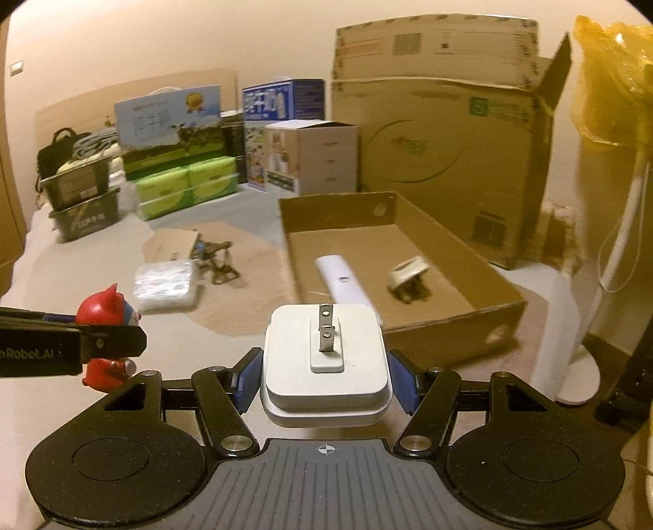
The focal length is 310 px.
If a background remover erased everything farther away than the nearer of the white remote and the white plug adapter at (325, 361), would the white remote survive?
no

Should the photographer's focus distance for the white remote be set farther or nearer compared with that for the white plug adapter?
farther

